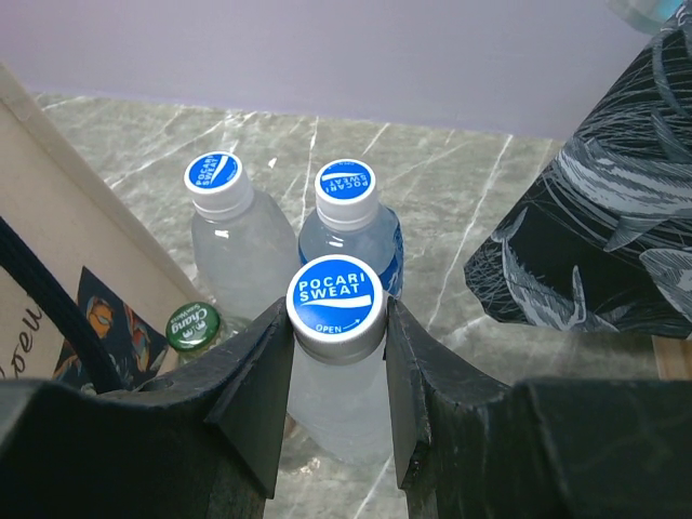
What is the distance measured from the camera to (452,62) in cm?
45.8

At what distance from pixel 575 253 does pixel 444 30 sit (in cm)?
34.7

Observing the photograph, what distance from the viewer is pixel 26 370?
192 millimetres

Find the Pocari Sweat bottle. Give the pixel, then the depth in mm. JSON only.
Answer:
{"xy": [337, 406], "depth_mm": 182}

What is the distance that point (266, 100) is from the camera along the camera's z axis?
0.552 metres

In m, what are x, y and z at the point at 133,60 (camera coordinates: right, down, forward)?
(-0.288, -0.257, 0.548)

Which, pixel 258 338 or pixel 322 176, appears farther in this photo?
pixel 322 176

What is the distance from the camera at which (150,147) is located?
1.759 feet

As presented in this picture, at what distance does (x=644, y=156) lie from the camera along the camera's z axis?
0.459ft

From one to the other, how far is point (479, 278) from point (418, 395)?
0.526 ft

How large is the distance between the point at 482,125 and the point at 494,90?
48mm

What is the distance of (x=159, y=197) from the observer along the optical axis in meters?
0.488

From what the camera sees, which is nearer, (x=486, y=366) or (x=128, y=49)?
(x=486, y=366)

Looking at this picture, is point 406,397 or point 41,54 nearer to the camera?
point 406,397

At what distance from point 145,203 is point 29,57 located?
1.045ft

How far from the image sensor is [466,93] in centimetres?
48.3

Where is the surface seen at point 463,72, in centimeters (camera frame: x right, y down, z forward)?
(12.0, -20.3, 46.6)

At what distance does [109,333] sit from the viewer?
0.264 meters
